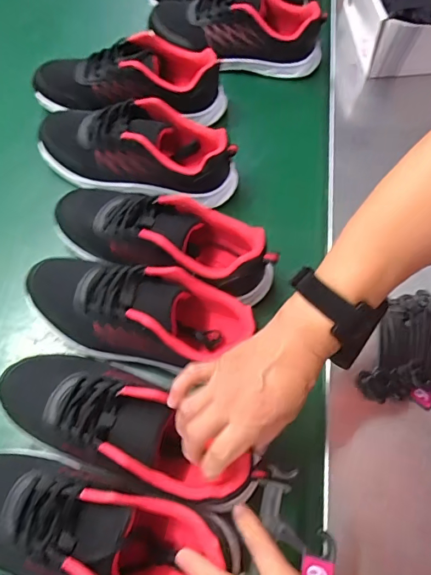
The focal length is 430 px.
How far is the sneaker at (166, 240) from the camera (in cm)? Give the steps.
Edges: (57, 204), (274, 268)
True span parallel to the image plane ≈ 25.6 cm
Apparent span = √((274 - 57)² + (268 - 204)²) = 226 px
Depth = focal length · true span / apparent span = 430 · 25.6 / 226 = 48.7 cm
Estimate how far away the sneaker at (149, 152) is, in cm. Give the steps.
Edges: (38, 131), (234, 162)
True span parallel to the image plane ≈ 25.6 cm
Apparent span = √((234 - 38)² + (162 - 131)²) = 198 px
Depth = focal length · true span / apparent span = 430 · 25.6 / 198 = 55.6 cm
